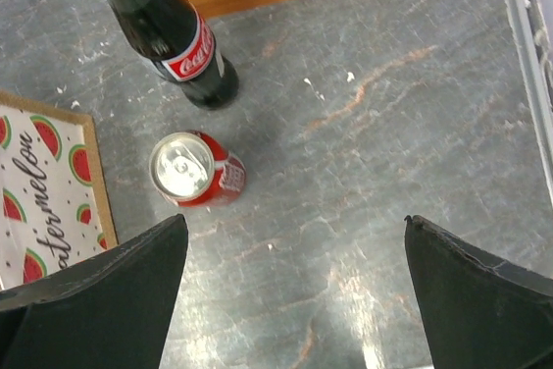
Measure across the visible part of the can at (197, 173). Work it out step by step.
True size ≈ 6.1 cm
Edge pixels: (196, 130), (199, 205)
Apparent size = √((199 − 196)² + (205 − 130)²) = 75 px
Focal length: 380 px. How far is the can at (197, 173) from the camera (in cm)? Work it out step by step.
Depth = focal length × true size / apparent size = 380 × 6.1 / 75 = 30.9 cm
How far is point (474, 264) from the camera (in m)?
0.094
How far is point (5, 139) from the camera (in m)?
0.317
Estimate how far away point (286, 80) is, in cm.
42.5
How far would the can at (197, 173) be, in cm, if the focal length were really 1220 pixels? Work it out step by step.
Depth = focal length × true size / apparent size = 1220 × 6.1 / 75 = 99.2 cm
